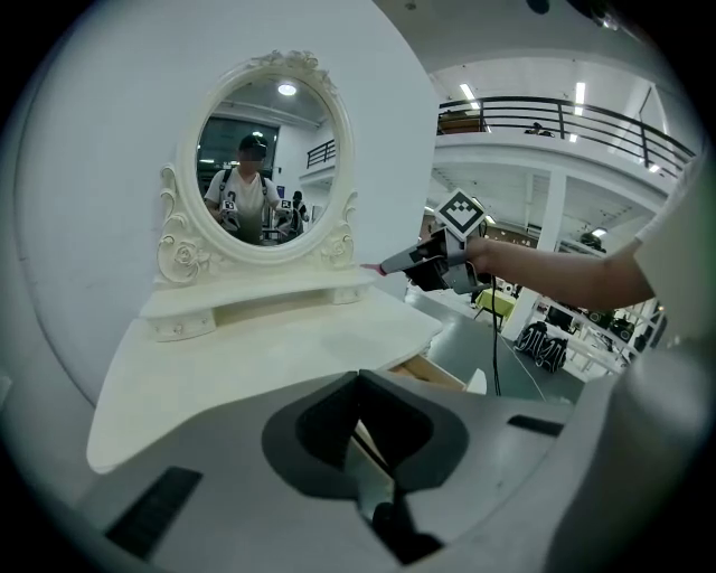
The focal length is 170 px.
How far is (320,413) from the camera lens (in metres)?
0.068

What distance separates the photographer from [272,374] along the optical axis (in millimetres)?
303

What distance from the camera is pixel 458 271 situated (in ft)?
0.802

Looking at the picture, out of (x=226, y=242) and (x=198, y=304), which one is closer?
(x=198, y=304)

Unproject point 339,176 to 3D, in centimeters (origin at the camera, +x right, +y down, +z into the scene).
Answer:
(-5.6, -41.2, 55.7)

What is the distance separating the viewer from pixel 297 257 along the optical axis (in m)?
0.563

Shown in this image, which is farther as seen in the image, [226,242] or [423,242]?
[226,242]

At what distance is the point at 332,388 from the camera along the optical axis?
0.269 ft

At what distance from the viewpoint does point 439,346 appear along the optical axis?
1.722 m

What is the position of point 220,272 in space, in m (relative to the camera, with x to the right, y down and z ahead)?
(-0.394, -0.045, 0.422)

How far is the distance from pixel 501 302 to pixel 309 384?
11.310ft

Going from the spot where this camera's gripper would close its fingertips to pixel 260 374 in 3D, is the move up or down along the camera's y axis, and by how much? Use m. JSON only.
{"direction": "down", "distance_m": 0.123}

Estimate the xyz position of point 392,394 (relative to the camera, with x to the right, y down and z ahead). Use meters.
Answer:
(0.019, 0.053, 0.075)

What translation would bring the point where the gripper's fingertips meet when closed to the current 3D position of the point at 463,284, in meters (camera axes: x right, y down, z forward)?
(0.166, -0.058, 0.133)

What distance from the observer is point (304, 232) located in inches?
22.82

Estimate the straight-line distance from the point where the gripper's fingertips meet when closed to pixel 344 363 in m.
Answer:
0.286

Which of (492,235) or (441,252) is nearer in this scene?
(441,252)

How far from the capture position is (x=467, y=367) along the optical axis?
4.536ft

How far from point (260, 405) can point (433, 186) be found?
4.683 metres

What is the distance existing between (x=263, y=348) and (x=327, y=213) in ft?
1.597

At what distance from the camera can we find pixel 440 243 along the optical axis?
0.246 meters

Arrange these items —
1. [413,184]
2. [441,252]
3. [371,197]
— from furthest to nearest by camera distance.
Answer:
[413,184], [371,197], [441,252]

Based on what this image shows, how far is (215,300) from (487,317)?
3943 millimetres

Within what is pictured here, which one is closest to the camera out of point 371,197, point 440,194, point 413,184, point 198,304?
point 198,304

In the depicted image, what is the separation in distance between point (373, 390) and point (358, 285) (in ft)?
1.794

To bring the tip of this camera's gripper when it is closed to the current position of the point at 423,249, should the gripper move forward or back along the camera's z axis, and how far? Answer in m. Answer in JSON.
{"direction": "forward", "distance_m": 0.151}

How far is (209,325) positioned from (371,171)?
797 mm
